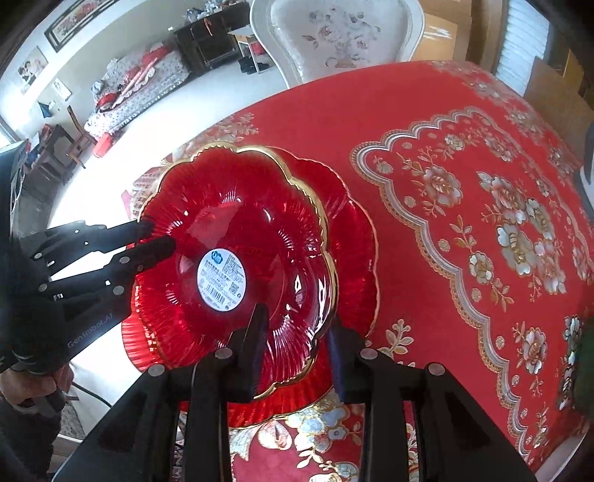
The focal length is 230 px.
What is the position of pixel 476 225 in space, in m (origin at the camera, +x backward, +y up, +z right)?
(-0.160, 0.024, 0.166)

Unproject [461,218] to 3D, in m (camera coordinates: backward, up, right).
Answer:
(-0.165, 0.030, 0.151)

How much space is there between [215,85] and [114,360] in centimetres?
256.2

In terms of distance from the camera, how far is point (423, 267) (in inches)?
6.26

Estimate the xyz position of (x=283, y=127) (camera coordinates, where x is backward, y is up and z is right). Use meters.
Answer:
(-0.244, 0.148, -0.013)

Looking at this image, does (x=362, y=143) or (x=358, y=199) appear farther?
(x=362, y=143)

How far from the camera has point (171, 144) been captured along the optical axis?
5.020 feet

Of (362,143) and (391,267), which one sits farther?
(362,143)

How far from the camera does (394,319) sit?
0.150m

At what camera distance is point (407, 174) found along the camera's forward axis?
0.191 metres

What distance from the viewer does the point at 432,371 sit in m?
0.062

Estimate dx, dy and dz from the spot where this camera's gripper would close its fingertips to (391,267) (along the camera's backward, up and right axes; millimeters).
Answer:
(-35, 25, 73)

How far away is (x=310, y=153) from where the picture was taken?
22.0 cm

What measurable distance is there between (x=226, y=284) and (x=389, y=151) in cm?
19.8

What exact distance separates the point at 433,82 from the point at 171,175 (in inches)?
15.97

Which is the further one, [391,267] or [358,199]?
[358,199]

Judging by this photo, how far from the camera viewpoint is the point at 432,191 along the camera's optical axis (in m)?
0.180

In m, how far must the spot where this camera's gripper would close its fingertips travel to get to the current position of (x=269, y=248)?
0.046

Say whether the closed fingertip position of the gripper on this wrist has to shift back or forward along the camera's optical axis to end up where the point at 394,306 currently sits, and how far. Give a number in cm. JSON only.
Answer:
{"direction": "forward", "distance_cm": 2.4}

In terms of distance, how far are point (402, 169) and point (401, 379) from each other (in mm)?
192

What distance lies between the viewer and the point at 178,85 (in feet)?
6.661

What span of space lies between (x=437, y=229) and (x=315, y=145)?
0.147 meters

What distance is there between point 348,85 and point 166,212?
0.975 feet

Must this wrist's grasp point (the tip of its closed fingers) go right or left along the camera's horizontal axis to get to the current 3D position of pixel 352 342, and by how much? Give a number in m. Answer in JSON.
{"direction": "right", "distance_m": 0.023}

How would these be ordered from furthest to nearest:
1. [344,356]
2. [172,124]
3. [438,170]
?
1. [172,124]
2. [438,170]
3. [344,356]

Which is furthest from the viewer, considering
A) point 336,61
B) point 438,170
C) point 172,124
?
point 172,124

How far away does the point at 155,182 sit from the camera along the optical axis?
0.253 m
